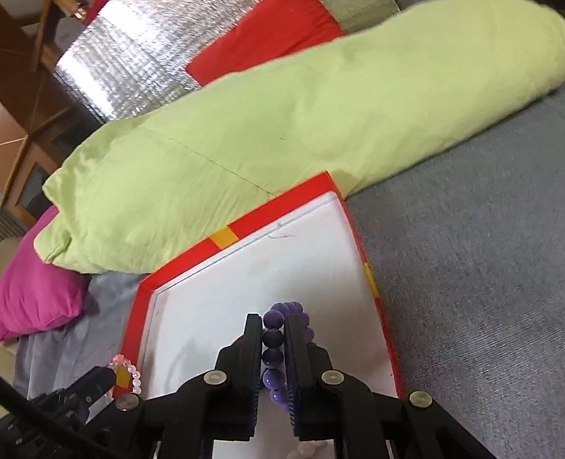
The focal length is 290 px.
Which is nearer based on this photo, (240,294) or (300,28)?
(240,294)

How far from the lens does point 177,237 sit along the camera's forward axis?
1.060ft

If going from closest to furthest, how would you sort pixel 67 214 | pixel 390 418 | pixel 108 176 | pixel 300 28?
pixel 390 418 → pixel 108 176 → pixel 67 214 → pixel 300 28

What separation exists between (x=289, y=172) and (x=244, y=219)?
6.3 cm

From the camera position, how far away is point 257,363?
0.08m

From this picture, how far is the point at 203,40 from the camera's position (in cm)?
67.3

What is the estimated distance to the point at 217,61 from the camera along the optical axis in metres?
0.67

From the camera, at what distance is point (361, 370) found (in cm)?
14.4

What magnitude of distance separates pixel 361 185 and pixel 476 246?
0.12 meters

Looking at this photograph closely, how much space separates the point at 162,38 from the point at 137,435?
92.0 cm

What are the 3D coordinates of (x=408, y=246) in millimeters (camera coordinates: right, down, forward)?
(90, 11, 189)

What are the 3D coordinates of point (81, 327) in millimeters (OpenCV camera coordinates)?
(-438, 209, 483)

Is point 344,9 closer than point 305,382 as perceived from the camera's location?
No

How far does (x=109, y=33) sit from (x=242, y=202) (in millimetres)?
818

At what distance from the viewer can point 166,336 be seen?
0.896 ft

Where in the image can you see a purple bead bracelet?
(273, 357)

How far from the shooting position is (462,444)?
0.04 meters

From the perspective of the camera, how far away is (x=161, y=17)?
606 millimetres
